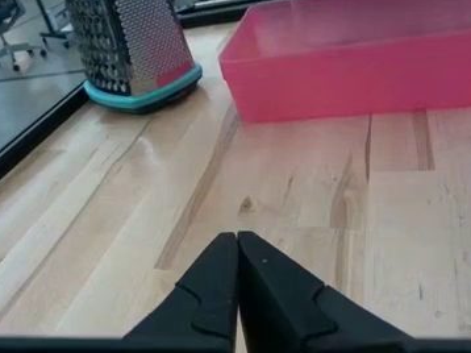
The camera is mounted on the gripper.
How far does the pink tray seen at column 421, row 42 sit to either side of the jaws?
[A] right 159 millimetres
[B] left 159 millimetres
[A]
The pink tray is how far from the camera?
[A] 154 millimetres
[B] 322 millimetres
[C] 106 millimetres
[D] 222 millimetres
[B]
